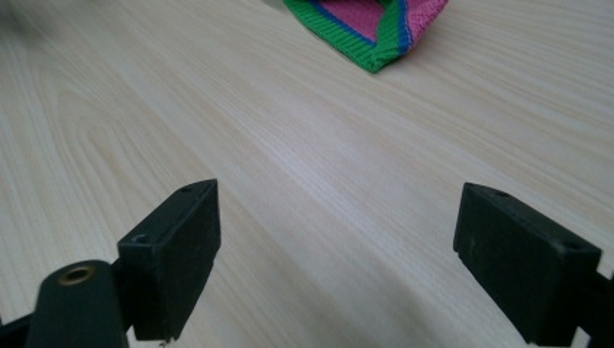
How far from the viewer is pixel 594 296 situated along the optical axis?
60 millimetres

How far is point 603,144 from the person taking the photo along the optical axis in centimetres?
15.6

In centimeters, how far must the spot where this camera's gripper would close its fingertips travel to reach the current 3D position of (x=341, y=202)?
3.9

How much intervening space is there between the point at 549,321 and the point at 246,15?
0.267m

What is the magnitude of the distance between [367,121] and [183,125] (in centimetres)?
10.9

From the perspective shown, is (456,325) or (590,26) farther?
(590,26)

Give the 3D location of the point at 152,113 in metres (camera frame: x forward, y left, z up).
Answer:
(0.197, 0.097, 0.038)

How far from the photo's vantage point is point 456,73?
0.639 feet

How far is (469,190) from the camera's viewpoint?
0.292ft

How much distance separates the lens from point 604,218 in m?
0.135

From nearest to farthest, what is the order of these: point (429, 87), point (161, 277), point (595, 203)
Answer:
point (161, 277)
point (595, 203)
point (429, 87)

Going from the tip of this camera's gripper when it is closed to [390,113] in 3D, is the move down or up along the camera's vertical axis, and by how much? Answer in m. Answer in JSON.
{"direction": "up", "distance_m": 0.041}

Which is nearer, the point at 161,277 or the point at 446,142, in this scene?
the point at 161,277

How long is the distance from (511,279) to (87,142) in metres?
0.217

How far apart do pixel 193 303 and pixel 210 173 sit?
0.323 feet

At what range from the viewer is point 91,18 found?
0.902 ft

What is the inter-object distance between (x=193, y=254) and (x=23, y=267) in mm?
126

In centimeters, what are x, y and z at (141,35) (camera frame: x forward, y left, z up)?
(25.2, 13.3, 11.1)

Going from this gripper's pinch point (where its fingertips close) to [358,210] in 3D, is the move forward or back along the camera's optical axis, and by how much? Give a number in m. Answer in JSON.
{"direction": "forward", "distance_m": 0.035}

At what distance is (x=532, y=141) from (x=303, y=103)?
0.124m

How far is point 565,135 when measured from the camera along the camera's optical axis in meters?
0.161

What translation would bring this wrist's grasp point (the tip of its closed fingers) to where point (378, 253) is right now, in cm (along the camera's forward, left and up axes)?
(2.2, -2.2, -2.7)

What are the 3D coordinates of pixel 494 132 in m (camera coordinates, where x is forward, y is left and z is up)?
(0.166, -0.100, 0.022)

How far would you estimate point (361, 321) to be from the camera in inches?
4.73

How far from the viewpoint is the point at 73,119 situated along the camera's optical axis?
20.1cm

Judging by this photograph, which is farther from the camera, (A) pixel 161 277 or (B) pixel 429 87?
(B) pixel 429 87

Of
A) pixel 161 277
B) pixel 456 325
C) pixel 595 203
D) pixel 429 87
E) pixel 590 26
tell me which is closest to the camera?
pixel 161 277
